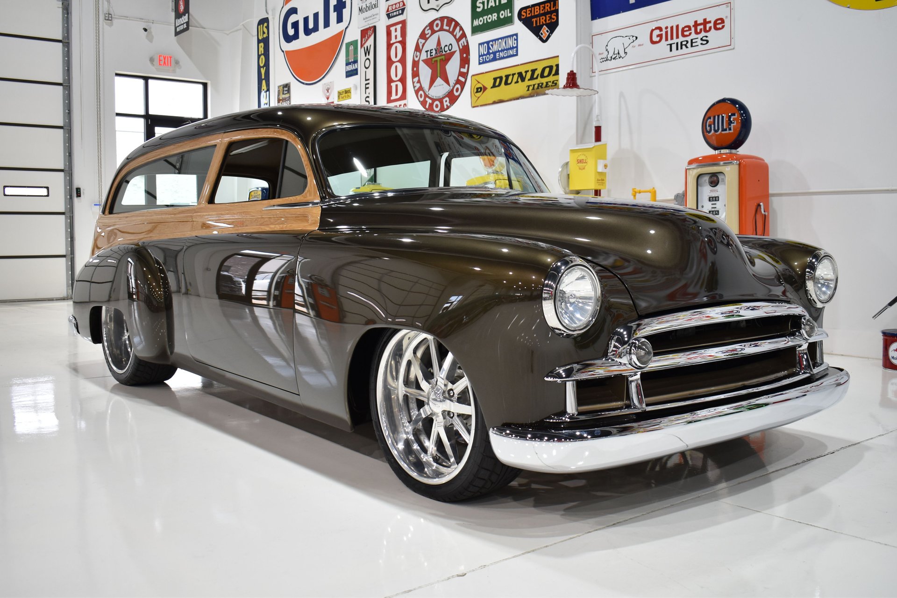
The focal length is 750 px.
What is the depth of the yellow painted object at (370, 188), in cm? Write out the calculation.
Endpoints: (351, 191), (390, 188)
Physical span ≈ 16.5 cm
Span in pixels = sqrt((390 - 351)^2 + (191 - 188)^2) = 39 px
Distance = focal length * physical span / span in pixels = 750 * 16.5 / 39 = 317.3 cm
